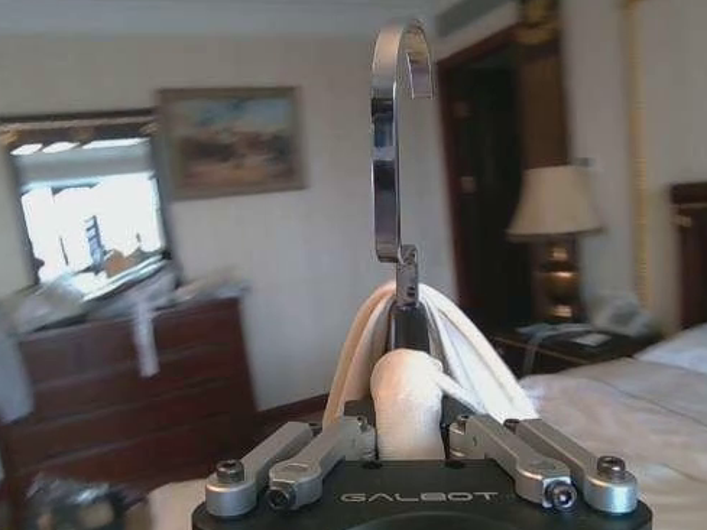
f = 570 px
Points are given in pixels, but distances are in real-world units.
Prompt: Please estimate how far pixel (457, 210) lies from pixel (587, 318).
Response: ~139 centimetres.

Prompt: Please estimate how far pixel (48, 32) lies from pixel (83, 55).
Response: ~18 centimetres.

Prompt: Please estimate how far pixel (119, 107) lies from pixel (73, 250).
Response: ~79 centimetres.

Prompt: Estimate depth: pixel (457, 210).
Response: ~380 centimetres.

